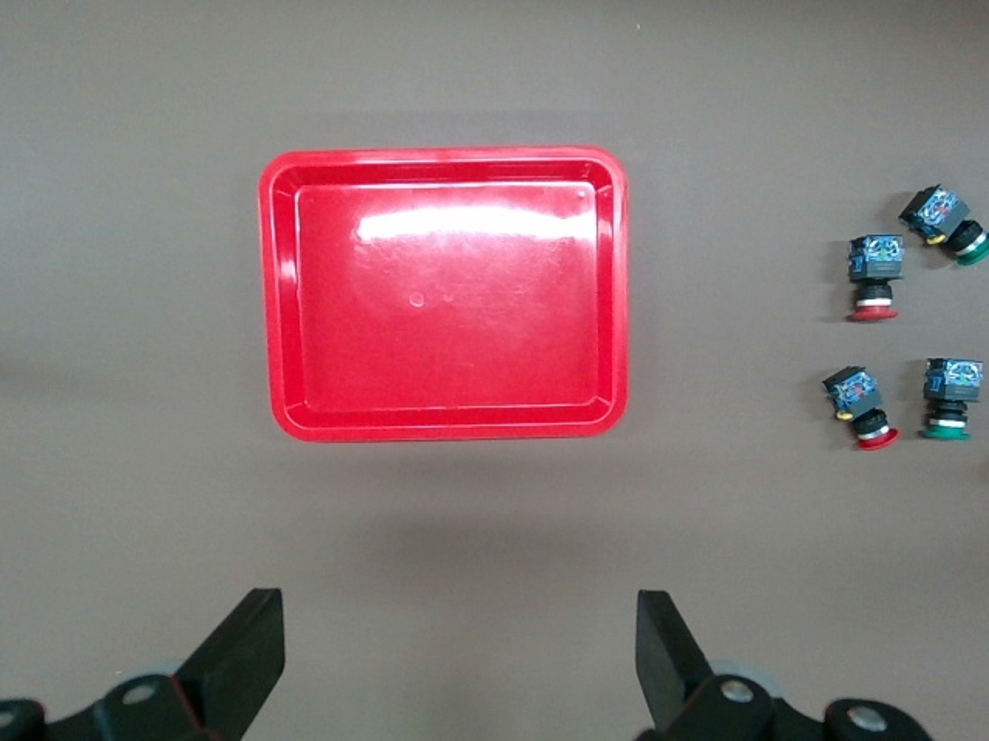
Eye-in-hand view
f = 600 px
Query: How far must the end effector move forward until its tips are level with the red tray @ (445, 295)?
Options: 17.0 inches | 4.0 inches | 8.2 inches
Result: 17.0 inches
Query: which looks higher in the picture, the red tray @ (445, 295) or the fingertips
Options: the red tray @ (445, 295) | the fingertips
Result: the red tray @ (445, 295)
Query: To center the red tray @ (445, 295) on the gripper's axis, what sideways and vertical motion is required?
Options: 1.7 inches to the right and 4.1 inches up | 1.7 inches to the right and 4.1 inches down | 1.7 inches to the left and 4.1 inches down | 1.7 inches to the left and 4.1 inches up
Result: 1.7 inches to the left and 4.1 inches up
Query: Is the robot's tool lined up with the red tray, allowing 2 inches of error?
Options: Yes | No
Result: No
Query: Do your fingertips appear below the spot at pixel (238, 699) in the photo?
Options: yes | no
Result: no
